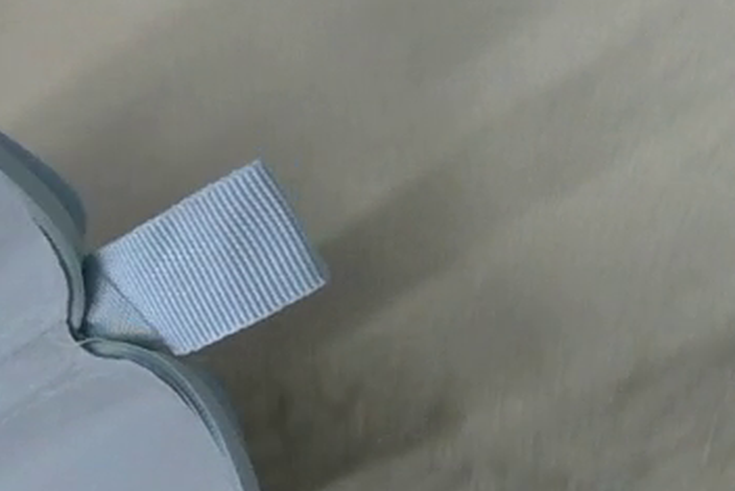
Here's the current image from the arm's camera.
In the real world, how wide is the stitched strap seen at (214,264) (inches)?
roughly 0.9 inches
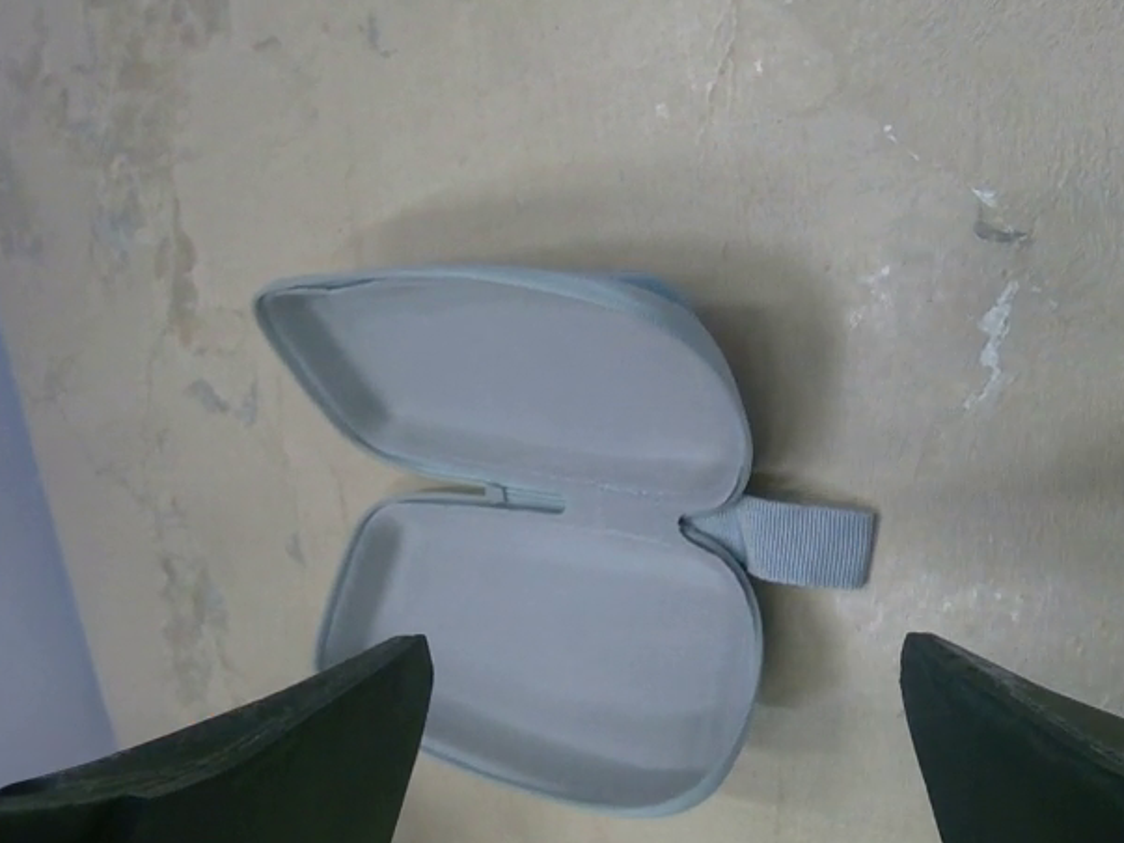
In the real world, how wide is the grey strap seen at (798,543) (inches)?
roughly 0.9 inches
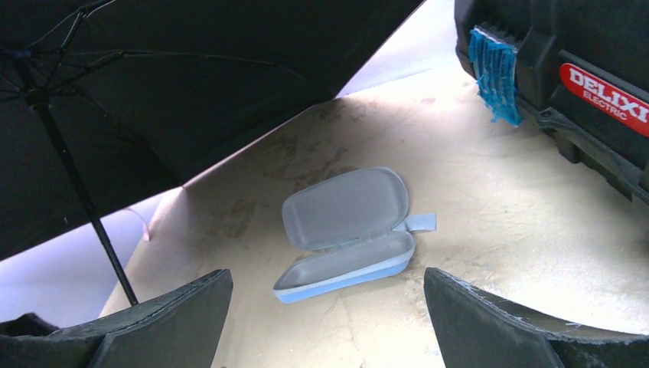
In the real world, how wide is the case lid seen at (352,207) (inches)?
roughly 3.5 inches
